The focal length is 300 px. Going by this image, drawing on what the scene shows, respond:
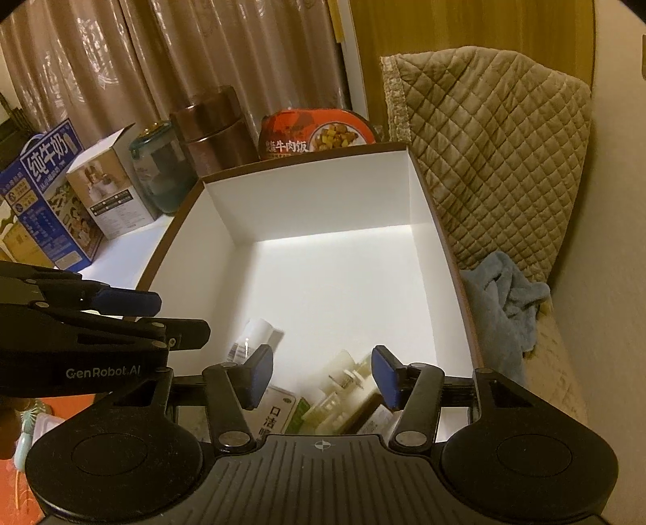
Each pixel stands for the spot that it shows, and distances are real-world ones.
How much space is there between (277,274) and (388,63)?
0.351 metres

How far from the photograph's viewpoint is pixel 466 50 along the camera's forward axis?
0.330 meters

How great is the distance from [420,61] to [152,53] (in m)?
1.231

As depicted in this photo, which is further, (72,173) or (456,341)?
(72,173)

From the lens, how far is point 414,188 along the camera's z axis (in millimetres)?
287

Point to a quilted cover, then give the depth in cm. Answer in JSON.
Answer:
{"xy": [496, 153], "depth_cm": 43.2}

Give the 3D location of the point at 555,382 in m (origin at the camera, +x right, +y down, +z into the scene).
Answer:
(0.490, 0.215, 0.463)

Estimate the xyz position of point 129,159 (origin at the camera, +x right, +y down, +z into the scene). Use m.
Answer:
(-0.349, -0.219, 0.443)

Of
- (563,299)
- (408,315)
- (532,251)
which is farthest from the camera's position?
(563,299)

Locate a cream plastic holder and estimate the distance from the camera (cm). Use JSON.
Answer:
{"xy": [347, 380], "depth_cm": 21.8}

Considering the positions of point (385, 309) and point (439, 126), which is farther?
point (439, 126)

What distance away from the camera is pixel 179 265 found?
28.3 cm

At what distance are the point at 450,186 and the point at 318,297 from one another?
32.6cm

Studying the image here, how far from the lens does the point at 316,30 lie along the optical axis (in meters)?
0.934

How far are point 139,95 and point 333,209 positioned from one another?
1405mm

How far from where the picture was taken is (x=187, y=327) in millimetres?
169

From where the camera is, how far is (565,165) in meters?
0.404

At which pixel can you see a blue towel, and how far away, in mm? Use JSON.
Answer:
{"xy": [504, 299], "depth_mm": 475}

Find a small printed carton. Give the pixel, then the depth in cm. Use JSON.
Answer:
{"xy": [279, 416], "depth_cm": 22.1}

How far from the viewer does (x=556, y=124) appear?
0.360m

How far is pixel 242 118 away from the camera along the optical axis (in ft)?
1.329
